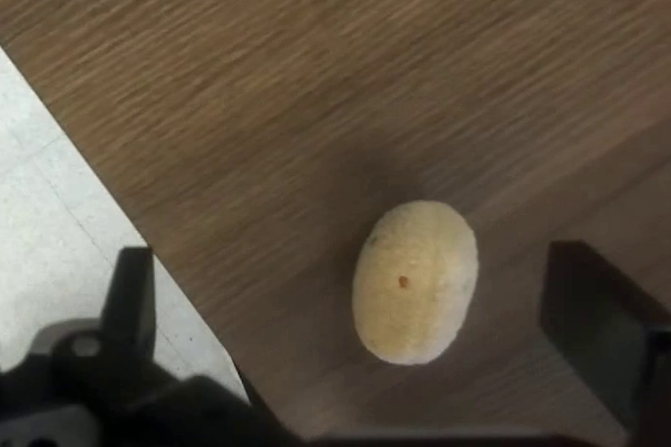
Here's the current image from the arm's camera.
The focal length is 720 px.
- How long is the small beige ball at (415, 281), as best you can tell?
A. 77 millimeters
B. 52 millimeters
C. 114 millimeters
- B.
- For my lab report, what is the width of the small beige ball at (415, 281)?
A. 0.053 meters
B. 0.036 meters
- B.
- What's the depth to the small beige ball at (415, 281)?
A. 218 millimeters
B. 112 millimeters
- A.
